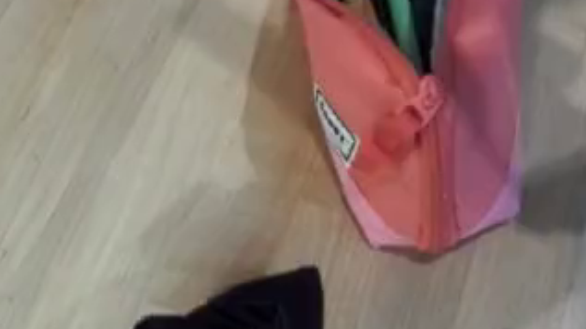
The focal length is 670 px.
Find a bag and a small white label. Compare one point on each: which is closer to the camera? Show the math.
Bag: at (422, 128), depth ≈ 25.5 cm
Small white label: at (344, 139), depth ≈ 30.3 cm
Compare the depths: 25.5 < 30.3
Answer: bag
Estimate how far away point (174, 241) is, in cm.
32.1
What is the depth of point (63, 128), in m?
0.338
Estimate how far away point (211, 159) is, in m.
0.337
